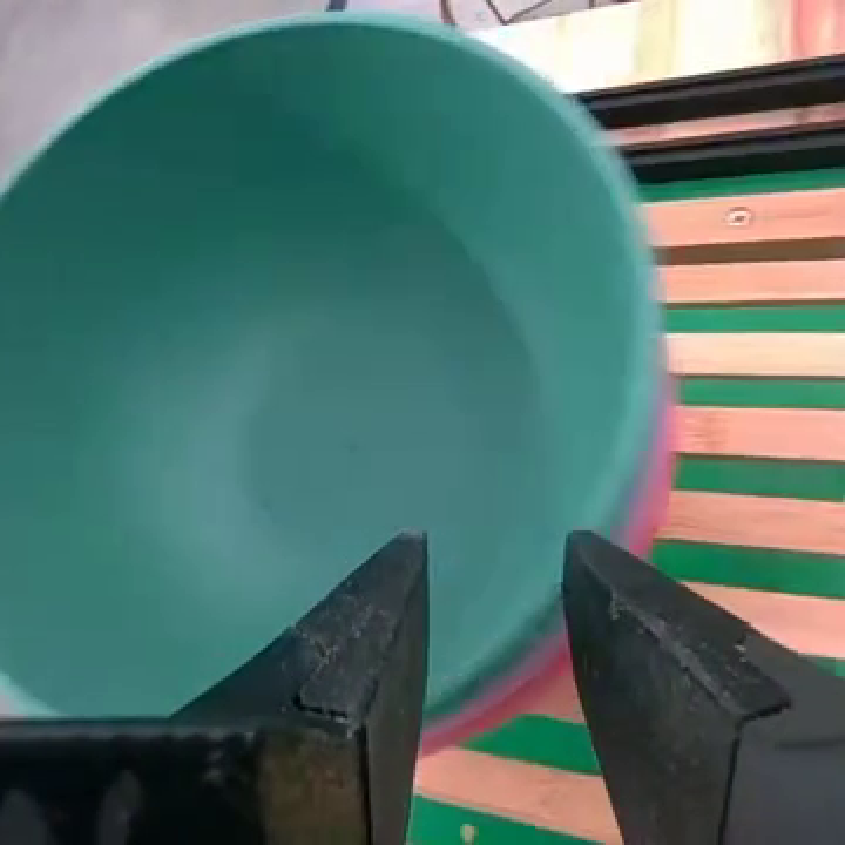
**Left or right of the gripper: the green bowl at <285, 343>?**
left

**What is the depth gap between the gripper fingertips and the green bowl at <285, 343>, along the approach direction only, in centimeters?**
9.0 centimeters

